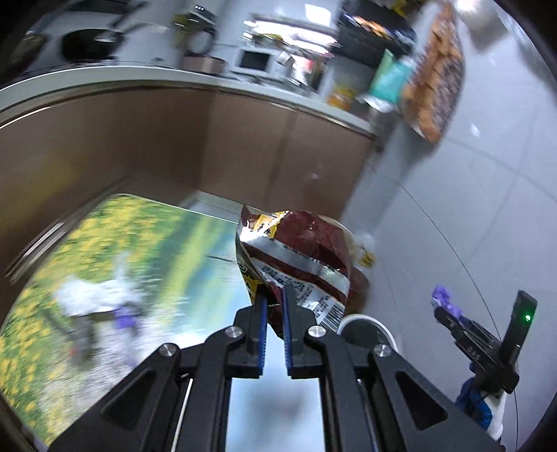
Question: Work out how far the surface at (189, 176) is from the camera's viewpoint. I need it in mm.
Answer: About 1097 millimeters.

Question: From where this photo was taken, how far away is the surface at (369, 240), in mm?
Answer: About 1005 millimeters.

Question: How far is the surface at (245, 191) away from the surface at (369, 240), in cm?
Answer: About 75.0 centimeters.

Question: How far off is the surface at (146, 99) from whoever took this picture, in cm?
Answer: About 50.6 centimeters.

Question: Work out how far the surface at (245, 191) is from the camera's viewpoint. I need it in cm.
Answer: About 124.8 centimeters.

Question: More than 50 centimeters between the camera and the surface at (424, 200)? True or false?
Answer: True.

